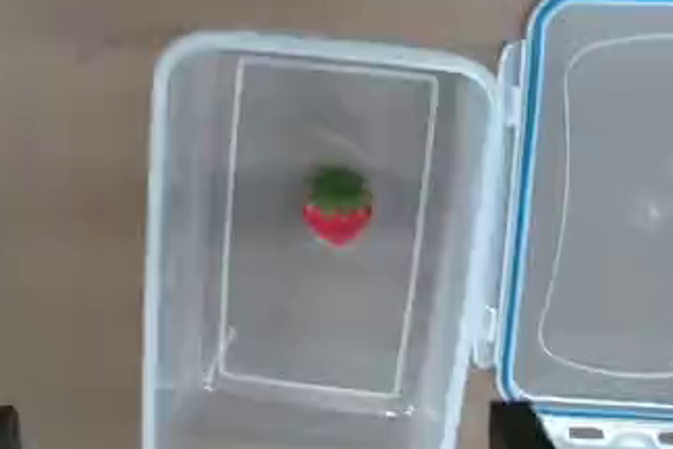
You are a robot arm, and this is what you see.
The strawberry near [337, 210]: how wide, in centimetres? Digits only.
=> 3.3
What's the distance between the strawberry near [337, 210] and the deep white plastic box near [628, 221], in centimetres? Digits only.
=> 13.1
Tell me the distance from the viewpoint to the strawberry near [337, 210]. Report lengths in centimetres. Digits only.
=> 34.8
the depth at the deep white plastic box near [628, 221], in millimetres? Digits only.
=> 358
